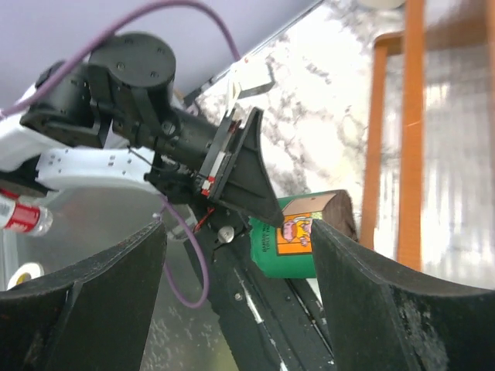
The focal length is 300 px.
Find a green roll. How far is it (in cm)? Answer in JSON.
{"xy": [281, 250], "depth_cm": 35.8}
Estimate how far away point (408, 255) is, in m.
0.26
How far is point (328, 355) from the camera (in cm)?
39.2
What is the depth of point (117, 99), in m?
0.27
